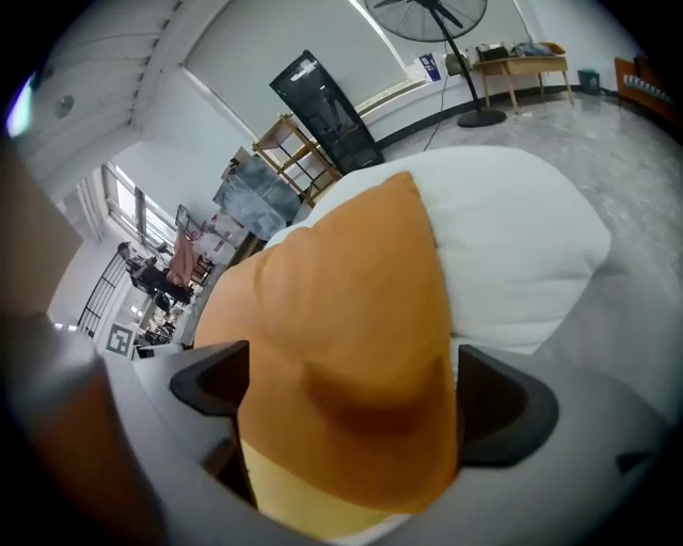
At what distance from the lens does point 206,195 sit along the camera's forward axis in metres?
1.787

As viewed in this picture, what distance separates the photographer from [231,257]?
1.804 meters

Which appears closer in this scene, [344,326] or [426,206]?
[344,326]

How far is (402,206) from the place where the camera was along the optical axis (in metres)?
0.161

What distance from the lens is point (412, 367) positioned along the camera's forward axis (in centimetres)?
10.2

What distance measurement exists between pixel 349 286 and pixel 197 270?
3.079m

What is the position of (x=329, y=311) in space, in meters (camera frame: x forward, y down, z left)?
(0.135, 0.036, 0.016)

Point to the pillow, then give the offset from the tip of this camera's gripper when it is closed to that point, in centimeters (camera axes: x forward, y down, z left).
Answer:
(343, 319), offset (2.2, -1.3, -0.3)

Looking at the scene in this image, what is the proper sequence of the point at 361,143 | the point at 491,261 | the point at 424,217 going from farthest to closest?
the point at 361,143
the point at 424,217
the point at 491,261

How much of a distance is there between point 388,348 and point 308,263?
0.379 feet

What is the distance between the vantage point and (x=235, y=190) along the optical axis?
1267mm

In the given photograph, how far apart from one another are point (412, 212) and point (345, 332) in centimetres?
13.3

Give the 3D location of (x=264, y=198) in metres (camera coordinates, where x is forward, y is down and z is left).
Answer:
(1.376, -0.691, 0.805)

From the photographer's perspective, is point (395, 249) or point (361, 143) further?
point (361, 143)

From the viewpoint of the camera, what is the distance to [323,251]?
173mm

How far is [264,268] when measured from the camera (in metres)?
0.210

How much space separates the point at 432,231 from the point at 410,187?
67 millimetres

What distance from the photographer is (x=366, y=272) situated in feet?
0.466
